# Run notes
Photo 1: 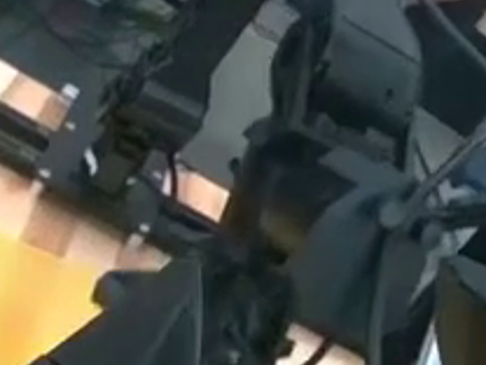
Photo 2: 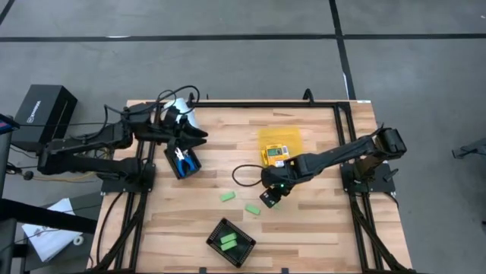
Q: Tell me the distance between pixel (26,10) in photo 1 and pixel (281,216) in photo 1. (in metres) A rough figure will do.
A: 2.46 m.
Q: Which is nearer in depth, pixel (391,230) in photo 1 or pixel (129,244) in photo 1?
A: Pixel (391,230) in photo 1.
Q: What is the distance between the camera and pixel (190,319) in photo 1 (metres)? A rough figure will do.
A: 0.09 m.
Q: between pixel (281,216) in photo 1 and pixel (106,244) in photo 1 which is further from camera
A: Pixel (106,244) in photo 1.
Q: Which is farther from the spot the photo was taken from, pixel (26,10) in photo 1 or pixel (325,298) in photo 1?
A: Pixel (26,10) in photo 1.
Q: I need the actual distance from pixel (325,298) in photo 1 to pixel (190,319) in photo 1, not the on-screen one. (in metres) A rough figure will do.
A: 0.24 m.
